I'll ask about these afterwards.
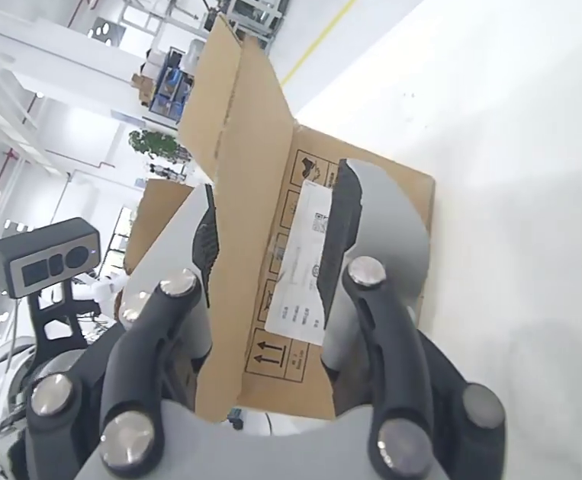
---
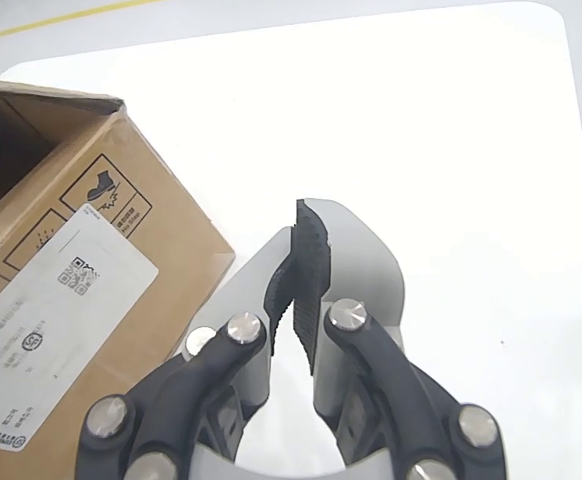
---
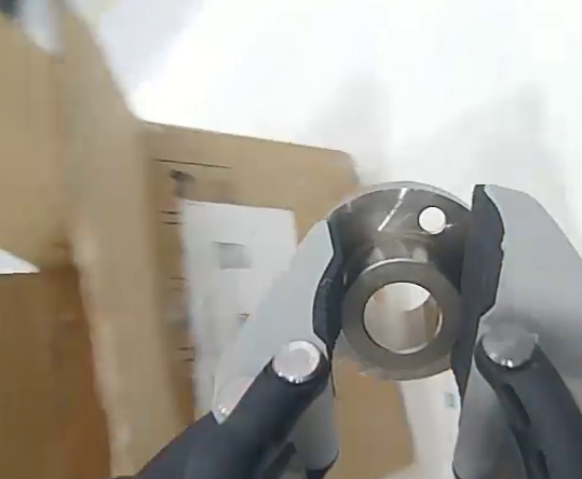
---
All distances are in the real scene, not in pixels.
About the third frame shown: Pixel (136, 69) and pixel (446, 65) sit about 253 cm from each other.
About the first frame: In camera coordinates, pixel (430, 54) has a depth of 42 cm.
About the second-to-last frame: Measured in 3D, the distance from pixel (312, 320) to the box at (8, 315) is 18 cm.
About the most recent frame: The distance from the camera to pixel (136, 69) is 262 cm.
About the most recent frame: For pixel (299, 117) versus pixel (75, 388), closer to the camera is pixel (299, 117).
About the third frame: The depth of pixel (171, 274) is 30 cm.
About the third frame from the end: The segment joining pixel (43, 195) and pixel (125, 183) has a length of 185 cm.
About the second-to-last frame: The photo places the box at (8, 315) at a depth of 19 cm.
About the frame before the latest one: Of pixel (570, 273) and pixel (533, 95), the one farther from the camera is pixel (533, 95).
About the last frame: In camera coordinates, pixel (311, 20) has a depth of 45 cm.
